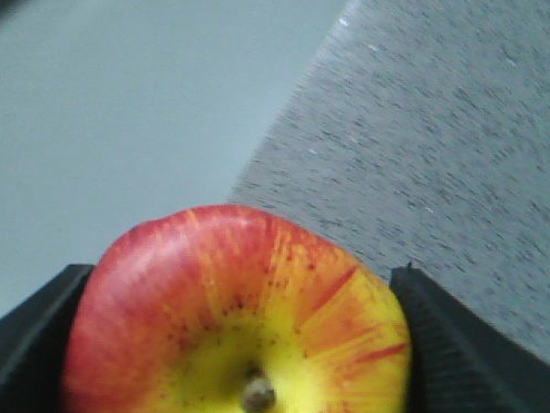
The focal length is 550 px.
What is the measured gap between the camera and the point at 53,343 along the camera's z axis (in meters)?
0.09

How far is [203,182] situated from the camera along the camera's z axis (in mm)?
1356

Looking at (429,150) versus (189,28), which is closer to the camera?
(429,150)

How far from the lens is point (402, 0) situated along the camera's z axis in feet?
1.42

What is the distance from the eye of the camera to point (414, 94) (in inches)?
15.03

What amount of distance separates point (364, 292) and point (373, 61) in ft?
1.07

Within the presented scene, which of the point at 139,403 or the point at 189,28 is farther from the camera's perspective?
the point at 189,28

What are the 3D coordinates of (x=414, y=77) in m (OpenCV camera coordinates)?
(0.099, -0.091, 0.390)

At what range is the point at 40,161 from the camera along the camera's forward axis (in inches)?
54.57

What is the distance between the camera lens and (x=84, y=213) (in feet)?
4.30

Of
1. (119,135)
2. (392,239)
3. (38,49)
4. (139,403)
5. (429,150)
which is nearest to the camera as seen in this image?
(139,403)

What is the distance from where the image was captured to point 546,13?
421mm

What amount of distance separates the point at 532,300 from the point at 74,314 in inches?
10.69

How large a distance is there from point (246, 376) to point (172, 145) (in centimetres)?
135.5

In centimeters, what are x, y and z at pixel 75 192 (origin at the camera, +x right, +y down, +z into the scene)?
(-49.2, -3.5, 134.0)

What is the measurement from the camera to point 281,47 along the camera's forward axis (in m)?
1.59

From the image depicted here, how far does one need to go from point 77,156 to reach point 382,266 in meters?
1.23

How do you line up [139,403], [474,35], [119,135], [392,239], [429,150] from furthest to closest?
[119,135] → [474,35] → [429,150] → [392,239] → [139,403]

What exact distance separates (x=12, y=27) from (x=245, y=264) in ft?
6.02

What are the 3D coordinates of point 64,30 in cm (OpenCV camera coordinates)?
(-64.6, -54.0, 163.8)

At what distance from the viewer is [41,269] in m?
1.23

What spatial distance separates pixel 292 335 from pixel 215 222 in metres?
0.02
